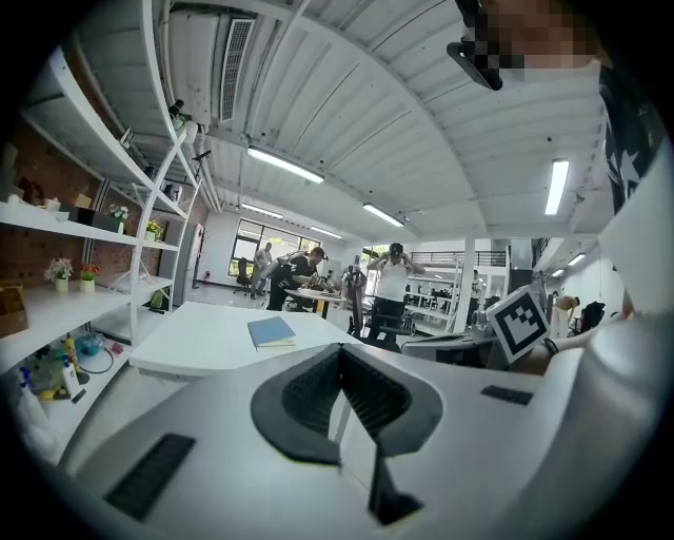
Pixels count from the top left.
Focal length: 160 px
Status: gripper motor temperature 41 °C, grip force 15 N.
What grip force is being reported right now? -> 15 N
What's the z-distance of the spot at pixel column 241, row 137 from the camera? -> roughly 1.4 m
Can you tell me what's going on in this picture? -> A fisheye view past a dark gripper shows a bright workshop with a book on a white table, shelves on the left holding small potted flowers, and several people in the background.
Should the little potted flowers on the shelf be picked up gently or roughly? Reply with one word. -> Gently
distance camera the white table at column 200, row 343 -> roughly 0.4 m
Please determine whether the spot at pixel column 214, row 300 is closer to the camera than the blue-covered notebook at column 272, row 332. -> no
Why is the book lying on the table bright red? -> It isn't red; its cover is blue.
